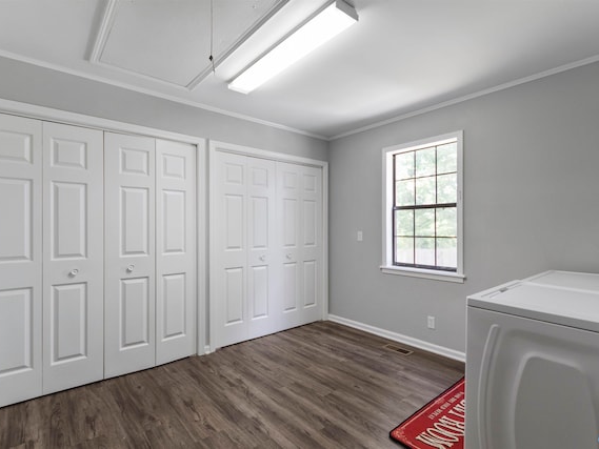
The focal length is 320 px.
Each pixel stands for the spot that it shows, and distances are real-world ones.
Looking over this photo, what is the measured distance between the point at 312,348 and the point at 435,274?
1.48 m

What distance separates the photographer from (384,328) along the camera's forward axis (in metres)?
3.66

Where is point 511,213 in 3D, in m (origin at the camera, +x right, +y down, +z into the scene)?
(1.82, -0.09, 2.70)

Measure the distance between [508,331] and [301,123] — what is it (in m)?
3.08

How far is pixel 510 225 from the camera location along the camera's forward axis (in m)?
2.71

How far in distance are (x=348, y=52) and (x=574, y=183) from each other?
1962mm

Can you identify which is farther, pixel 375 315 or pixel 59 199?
pixel 375 315

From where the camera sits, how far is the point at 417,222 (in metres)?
3.47

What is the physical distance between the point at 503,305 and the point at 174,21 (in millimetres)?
2360

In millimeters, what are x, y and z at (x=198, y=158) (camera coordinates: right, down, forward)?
(-1008, -664, 3192)

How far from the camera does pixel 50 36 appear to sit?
2100 millimetres

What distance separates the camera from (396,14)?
6.01 feet

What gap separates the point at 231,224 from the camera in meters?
3.46

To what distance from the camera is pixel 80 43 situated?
217cm

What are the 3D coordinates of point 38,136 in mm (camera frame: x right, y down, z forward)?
(-1960, -665, 2418)

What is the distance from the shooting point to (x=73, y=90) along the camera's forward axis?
8.34 ft

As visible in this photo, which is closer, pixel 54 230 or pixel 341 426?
pixel 341 426

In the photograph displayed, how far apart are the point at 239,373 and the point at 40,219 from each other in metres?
2.00

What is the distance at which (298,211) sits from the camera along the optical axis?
4.08 m

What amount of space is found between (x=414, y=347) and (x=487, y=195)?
5.63 feet

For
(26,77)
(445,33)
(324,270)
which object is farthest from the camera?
(324,270)

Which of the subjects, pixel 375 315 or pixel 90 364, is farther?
pixel 375 315

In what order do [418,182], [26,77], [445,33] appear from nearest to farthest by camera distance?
1. [445,33]
2. [26,77]
3. [418,182]
